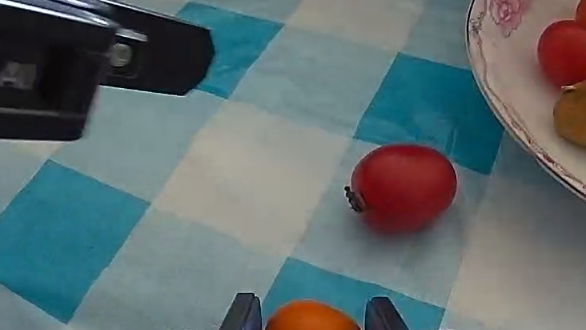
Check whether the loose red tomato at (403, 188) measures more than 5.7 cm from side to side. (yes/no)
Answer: No.
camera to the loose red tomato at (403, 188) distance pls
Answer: Somewhere near 18.4 cm.
